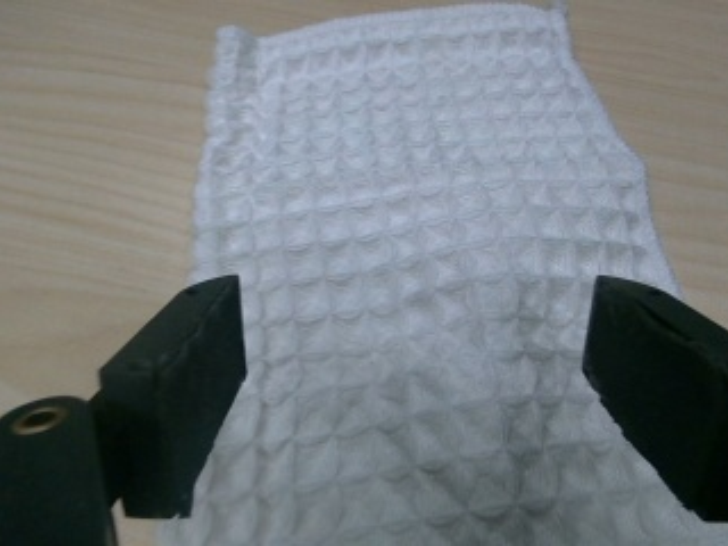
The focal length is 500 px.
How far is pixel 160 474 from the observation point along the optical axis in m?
0.07

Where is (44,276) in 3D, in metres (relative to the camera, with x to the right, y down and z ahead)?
(-0.108, 0.001, 0.168)

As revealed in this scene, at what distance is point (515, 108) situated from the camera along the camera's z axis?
0.18 meters

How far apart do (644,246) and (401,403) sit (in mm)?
91

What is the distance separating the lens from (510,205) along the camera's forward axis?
0.519ft

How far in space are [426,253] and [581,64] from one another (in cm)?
11.8

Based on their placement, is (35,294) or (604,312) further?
(35,294)

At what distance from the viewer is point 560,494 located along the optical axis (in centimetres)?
12.4

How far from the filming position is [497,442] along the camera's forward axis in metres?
0.13

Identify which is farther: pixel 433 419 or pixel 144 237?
pixel 144 237

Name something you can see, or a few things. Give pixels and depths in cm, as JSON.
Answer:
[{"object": "cloth", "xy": [424, 228], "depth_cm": 15.9}]

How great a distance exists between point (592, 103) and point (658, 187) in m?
0.04

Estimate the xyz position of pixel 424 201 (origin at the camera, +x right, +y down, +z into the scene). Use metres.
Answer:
(0.020, -0.024, 0.164)

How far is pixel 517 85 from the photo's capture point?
18.7 centimetres

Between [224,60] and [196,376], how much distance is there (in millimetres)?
172

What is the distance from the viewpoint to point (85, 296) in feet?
0.54

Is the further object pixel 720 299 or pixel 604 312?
pixel 720 299

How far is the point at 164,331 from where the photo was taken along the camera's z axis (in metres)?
0.07
